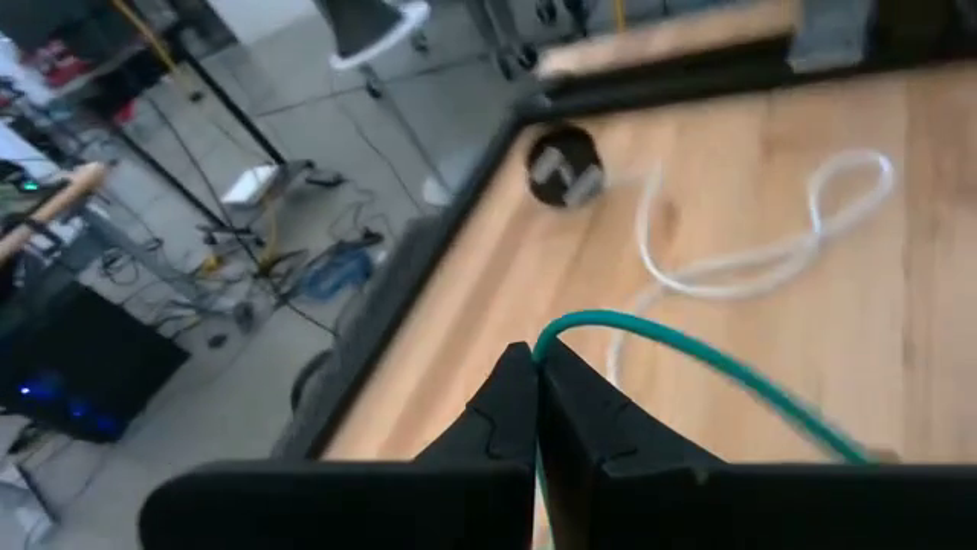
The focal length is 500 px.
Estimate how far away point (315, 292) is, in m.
2.011
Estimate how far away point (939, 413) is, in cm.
23.7
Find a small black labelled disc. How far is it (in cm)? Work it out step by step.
Location: (565, 167)
Edges: (560, 125), (569, 207)
Apparent size = √((569 − 560)² + (207 − 125)²) = 82 px
Physical size ≈ 7.3 cm
Distance from the camera = focal length × physical size ÷ apparent size = 500 × 7.3 ÷ 82 = 44.5 cm
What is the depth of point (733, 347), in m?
0.304
